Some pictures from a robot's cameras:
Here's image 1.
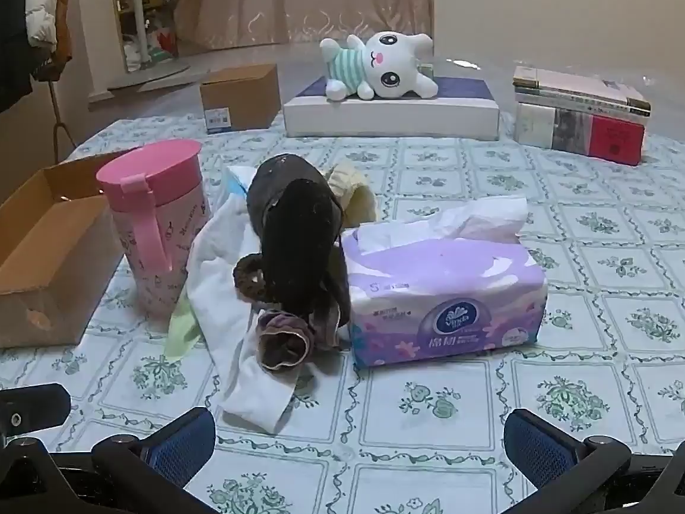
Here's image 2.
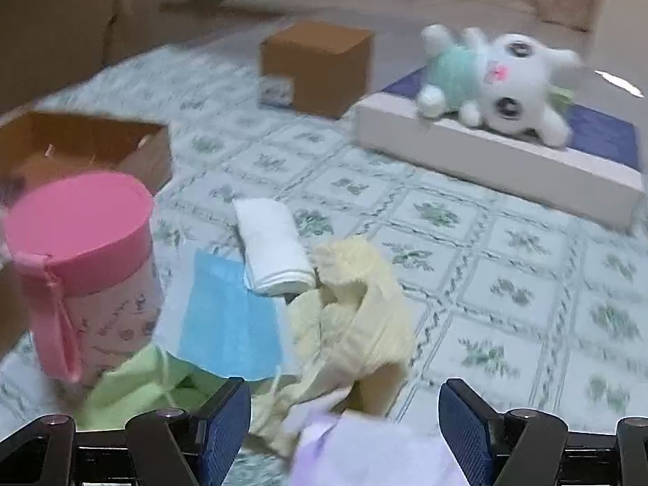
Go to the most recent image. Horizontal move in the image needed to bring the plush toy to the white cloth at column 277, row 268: left.
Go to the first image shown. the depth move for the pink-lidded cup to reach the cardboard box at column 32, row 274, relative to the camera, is farther
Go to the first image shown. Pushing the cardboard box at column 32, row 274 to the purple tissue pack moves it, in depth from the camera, closer
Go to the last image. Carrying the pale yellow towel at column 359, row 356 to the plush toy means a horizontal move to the right in the frame.
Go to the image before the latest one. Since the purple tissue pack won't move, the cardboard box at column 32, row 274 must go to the right in the image to meet it.
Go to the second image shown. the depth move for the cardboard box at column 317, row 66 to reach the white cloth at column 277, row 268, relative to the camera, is closer
